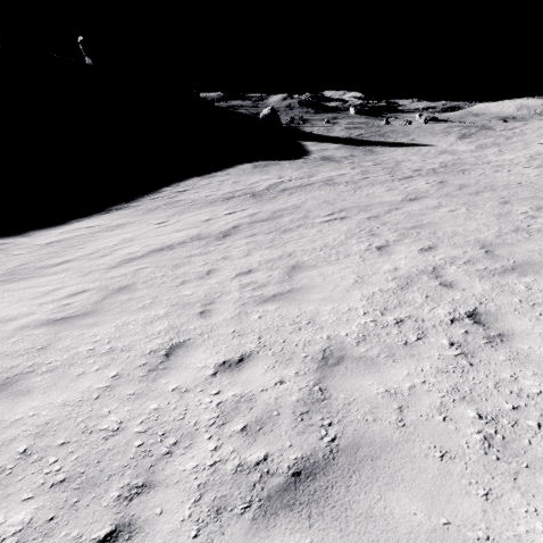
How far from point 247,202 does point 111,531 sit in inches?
699

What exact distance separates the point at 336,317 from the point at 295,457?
2771mm

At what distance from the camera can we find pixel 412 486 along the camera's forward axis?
2.59 m

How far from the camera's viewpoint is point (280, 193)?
67.5ft

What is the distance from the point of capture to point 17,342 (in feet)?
19.1

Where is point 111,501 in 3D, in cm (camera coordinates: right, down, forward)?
(-123, 176, 268)

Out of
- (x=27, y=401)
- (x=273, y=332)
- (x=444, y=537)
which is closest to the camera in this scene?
(x=444, y=537)

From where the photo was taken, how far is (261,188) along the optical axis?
23.4m

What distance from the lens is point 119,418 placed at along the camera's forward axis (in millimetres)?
3645

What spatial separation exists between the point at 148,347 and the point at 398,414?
3.51 m

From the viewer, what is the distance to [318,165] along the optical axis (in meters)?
33.3

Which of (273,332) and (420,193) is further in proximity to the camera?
(420,193)

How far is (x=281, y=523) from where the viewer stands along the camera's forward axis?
2.40 metres

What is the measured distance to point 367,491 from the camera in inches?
102

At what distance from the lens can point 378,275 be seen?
7.10 metres

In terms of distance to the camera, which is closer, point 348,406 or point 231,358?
point 348,406

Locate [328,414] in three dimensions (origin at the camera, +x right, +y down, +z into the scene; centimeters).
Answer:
(53, 134, 341)

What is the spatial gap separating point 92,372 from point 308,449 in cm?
311

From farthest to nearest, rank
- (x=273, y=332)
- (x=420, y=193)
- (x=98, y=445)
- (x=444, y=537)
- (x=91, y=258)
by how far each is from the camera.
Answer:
(x=420, y=193) → (x=91, y=258) → (x=273, y=332) → (x=98, y=445) → (x=444, y=537)

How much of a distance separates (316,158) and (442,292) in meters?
36.6

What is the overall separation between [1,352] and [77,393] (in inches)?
92.6

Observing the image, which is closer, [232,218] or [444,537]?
[444,537]

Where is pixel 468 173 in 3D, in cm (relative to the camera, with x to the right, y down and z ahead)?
(1048, -523, 2012)
